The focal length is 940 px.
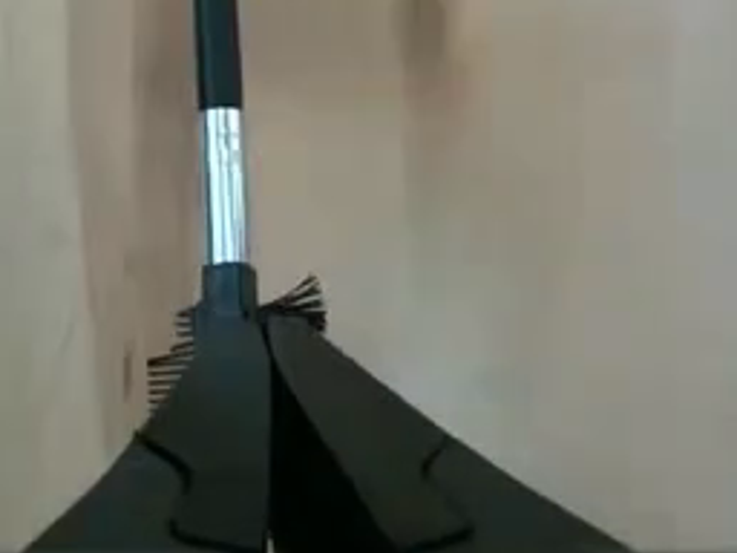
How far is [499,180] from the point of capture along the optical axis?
0.495ft

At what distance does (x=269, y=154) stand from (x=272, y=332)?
4.9 centimetres

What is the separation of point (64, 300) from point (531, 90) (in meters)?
0.080

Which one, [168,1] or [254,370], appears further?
[168,1]

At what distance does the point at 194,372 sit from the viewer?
89 mm

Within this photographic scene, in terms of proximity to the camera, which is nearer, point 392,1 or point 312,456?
point 312,456

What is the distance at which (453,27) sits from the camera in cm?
15.4

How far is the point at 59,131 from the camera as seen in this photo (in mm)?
140

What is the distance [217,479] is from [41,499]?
7.5 cm

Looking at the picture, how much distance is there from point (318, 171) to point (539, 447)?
0.052 m

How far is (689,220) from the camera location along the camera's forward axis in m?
0.155

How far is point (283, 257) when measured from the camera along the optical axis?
14.3cm

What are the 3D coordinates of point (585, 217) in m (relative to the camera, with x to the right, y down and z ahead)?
(0.032, -0.009, 0.152)

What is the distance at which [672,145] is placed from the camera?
157mm

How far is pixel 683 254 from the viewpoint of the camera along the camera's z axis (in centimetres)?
15.4

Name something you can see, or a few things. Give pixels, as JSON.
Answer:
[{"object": "paintbrush", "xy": [214, 10]}]

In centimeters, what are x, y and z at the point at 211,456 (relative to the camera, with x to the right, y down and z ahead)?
(-1.2, 1.4, 7.2)
